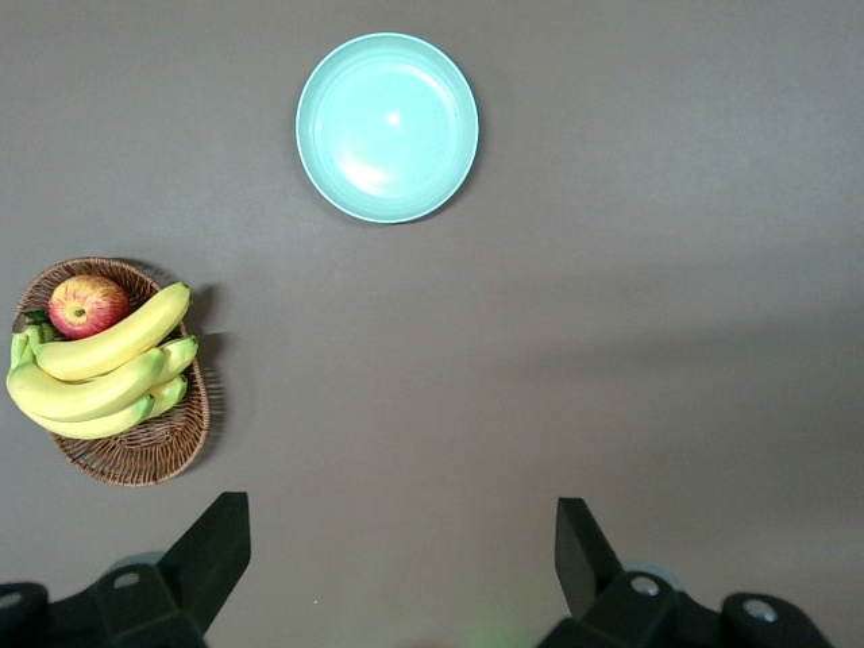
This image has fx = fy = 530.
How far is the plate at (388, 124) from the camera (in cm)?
55.5
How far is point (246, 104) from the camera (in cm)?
58.6
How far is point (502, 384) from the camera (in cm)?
63.5
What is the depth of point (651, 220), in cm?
60.2
